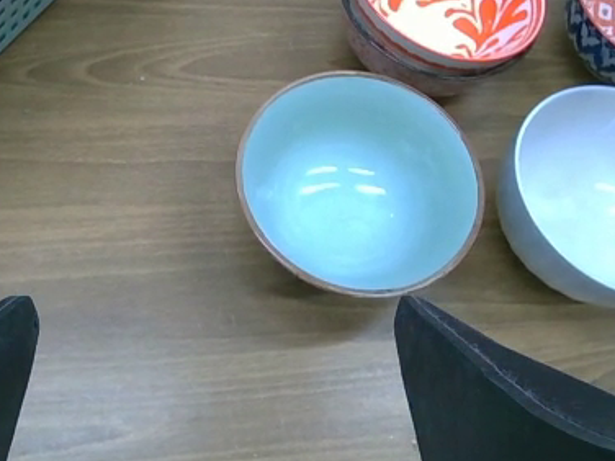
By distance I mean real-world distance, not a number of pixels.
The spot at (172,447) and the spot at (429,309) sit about 21.0 cm from each other.
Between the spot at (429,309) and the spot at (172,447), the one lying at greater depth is the spot at (172,447).
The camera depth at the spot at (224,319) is 33.2 cm.
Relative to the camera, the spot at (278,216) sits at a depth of 32.8 cm.
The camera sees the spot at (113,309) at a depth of 32.3 cm.
